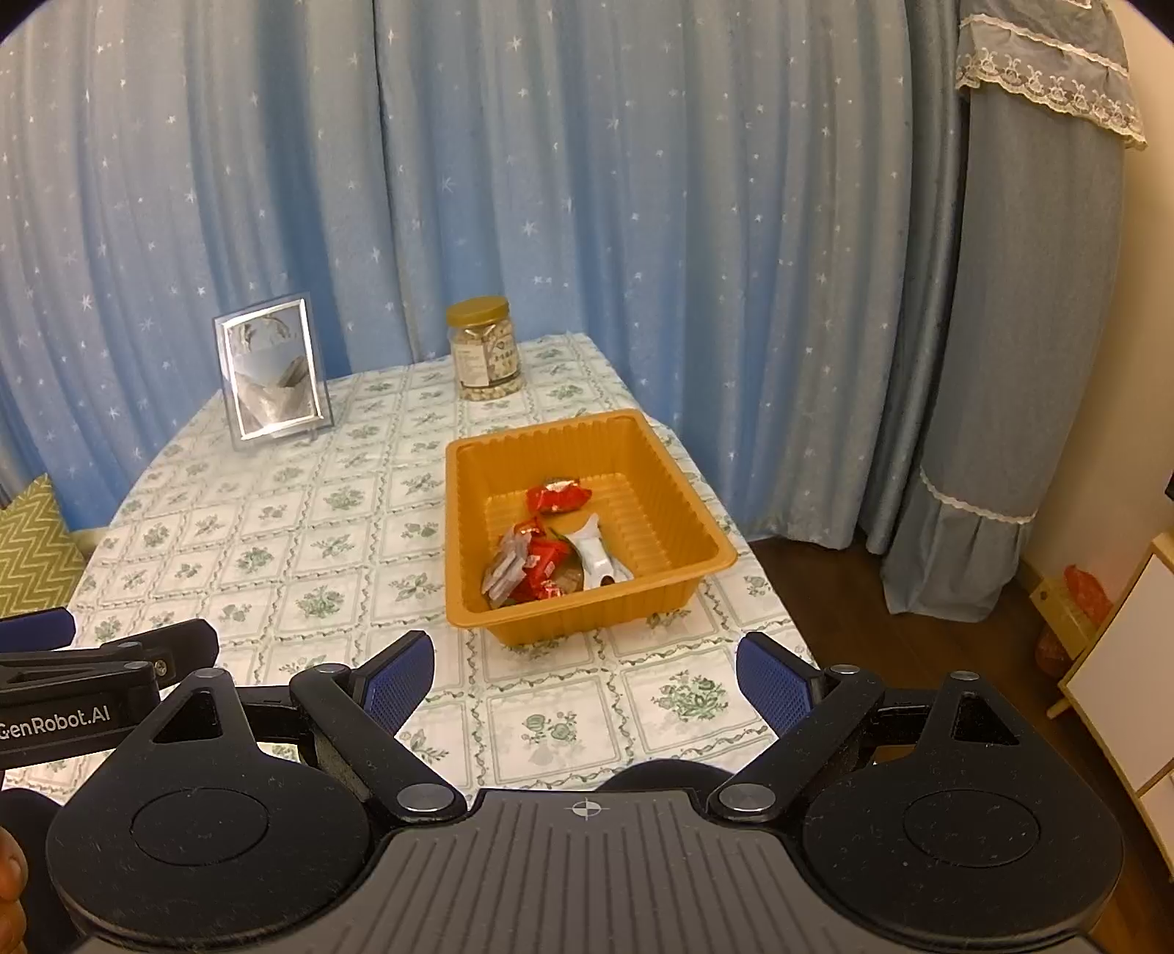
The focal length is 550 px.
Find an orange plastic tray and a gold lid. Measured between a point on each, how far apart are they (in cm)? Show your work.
Orange plastic tray: at (665, 478), depth ≈ 50.2 cm
Gold lid: at (478, 312), depth ≈ 73.7 cm
Gap in the image plane ≈ 33.6 cm
Depth gap = 73.7 − 50.2 = 23.5 cm
Straight-line distance = √(gap in the image plane² + depth gap²) = √(33.6² + 23.5²) = 41.0 cm
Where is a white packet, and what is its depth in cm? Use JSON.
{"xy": [599, 558], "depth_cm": 46.5}
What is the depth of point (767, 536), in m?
1.618
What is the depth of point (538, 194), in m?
0.869
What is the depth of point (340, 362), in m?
0.971
